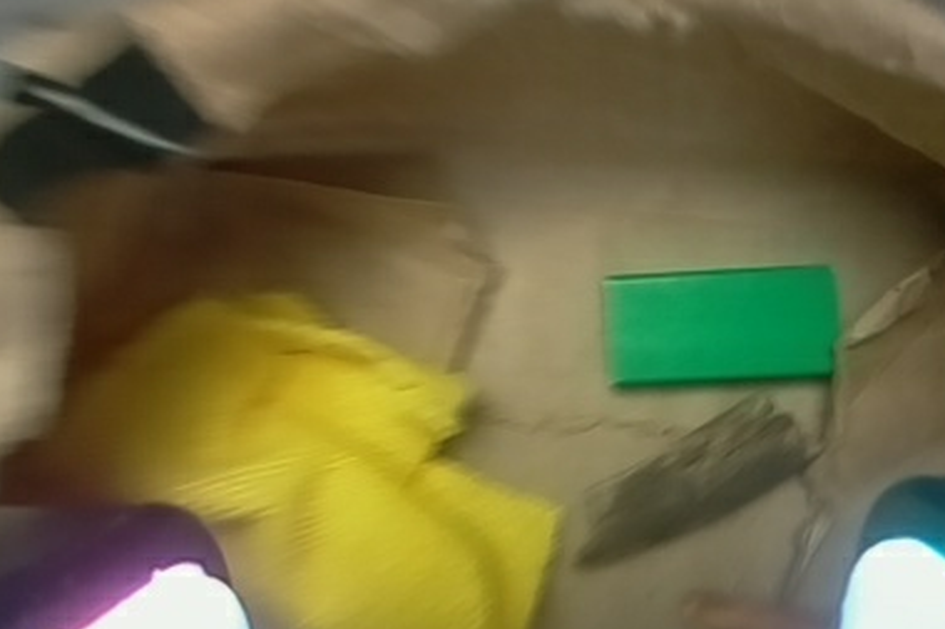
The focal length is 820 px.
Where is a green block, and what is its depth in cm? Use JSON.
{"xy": [717, 326], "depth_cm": 21.8}
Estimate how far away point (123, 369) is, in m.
0.193
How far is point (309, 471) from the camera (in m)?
0.188
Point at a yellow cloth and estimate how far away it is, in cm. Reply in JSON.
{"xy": [334, 471], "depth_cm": 19.1}
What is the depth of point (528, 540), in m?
0.211
